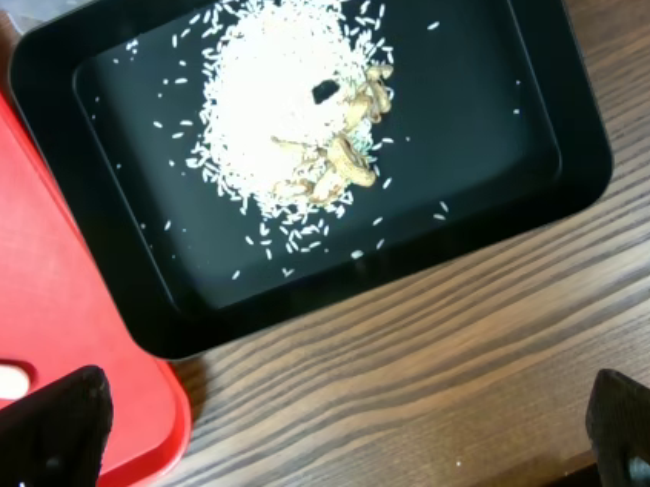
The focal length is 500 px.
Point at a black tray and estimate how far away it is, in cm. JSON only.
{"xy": [515, 166], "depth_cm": 28.5}
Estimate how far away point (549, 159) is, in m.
0.284
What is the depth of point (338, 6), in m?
0.273
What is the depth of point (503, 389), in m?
0.310
